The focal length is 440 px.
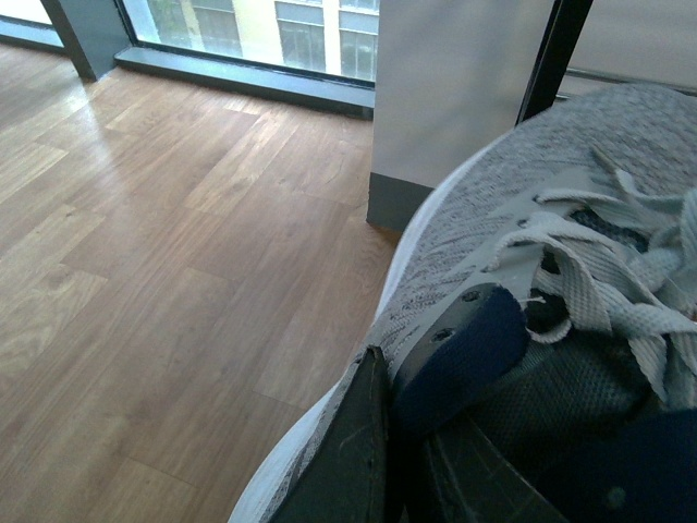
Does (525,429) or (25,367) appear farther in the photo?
(25,367)

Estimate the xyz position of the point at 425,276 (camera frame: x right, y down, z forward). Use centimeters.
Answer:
(2.2, 0.3, 12.4)

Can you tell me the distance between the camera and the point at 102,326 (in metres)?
0.765

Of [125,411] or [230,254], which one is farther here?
[230,254]

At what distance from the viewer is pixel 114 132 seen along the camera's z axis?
116.8 cm

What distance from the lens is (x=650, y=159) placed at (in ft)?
0.459

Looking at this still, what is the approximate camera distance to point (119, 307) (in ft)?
2.598

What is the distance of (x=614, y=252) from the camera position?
107 mm

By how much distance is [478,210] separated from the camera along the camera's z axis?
141 mm

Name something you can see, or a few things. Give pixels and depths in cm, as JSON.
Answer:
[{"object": "grey sneaker", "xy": [512, 251], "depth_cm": 10.6}]

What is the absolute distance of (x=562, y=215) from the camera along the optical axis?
4.60 inches

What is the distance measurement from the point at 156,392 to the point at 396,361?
2.268ft

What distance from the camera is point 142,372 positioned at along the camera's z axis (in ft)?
2.314

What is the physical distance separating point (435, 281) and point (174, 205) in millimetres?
964

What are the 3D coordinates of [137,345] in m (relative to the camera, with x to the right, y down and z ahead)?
(-0.359, 0.134, 0.738)

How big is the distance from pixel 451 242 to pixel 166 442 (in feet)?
2.093

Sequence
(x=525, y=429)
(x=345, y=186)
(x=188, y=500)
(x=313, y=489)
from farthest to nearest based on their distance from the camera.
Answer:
(x=345, y=186), (x=188, y=500), (x=525, y=429), (x=313, y=489)

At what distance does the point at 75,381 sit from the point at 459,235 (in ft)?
2.489
